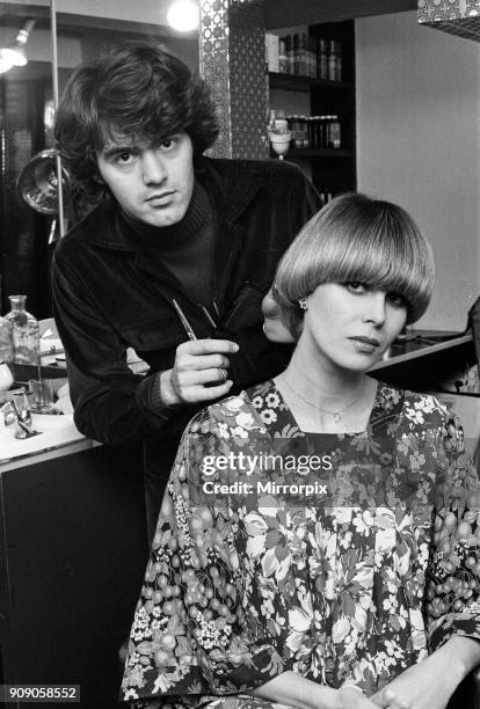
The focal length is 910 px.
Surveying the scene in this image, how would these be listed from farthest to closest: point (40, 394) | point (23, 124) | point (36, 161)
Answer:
1. point (23, 124)
2. point (36, 161)
3. point (40, 394)

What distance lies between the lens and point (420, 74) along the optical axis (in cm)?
636

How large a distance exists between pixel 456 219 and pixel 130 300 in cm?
485

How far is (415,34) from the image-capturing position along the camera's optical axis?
20.8ft

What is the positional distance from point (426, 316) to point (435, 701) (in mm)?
5543

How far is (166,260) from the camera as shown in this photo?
190 cm

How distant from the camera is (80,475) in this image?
2162 millimetres

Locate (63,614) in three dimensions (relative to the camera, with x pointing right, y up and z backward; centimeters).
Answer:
(-42, -61, -214)

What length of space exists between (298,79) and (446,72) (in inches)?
40.6

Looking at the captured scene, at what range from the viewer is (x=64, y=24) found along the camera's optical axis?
4.56m

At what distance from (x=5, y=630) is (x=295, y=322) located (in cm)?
103

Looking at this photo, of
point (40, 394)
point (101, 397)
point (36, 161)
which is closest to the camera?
point (101, 397)

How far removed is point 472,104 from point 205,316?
488 cm

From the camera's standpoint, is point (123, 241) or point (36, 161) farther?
point (36, 161)

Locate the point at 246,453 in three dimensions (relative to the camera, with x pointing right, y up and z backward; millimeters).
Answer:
(11, -168, -1542)

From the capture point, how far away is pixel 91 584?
7.24 ft

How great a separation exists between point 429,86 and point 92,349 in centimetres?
509

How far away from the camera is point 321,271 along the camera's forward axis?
1.45m

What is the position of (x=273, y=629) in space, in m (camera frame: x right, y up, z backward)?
(0.05, -0.44, -1.46)

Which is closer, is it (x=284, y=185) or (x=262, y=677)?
(x=262, y=677)

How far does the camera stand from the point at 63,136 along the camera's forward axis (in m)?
1.83

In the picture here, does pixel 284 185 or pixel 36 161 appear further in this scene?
pixel 36 161

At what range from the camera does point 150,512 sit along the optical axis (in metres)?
2.02
